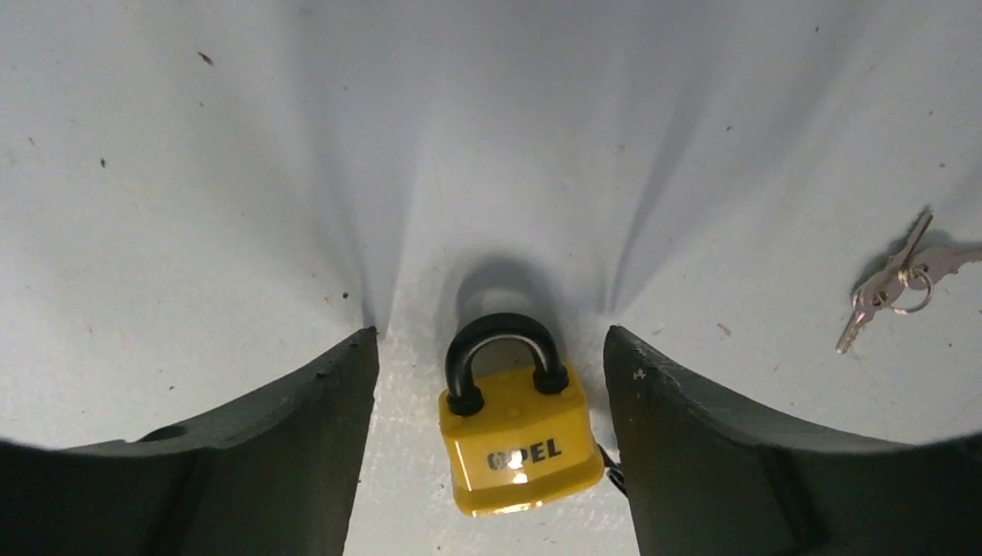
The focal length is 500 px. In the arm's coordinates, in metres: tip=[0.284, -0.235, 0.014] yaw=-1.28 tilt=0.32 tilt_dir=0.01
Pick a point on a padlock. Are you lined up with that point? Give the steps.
Padlock: pixel (519, 434)
Spot straight below the gripper: (489, 342)
Offset right in the image ~ 0.006 m
Offset up in the image ~ -0.018 m
Image right, in the arm's axes = (cos(yaw), sin(yaw)) = (cos(-1.28), sin(-1.28)) = (0.287, -0.958)
Image up, in the arm's axes = (-sin(yaw), cos(yaw)) = (0.958, 0.287)
Move = offset right * image right + offset up * image up = 0.006 * (0.287, -0.958) + (-0.018) * (0.958, 0.287) = (-0.016, -0.011) m
Goal = tip + move = (0.284, -0.235) + (-0.016, -0.011) = (0.268, -0.246) m
Length of the move = sqrt((-0.016)**2 + (-0.011)**2) = 0.019 m
Lined up (within 0.02 m)? 0.019 < 0.02, so yes
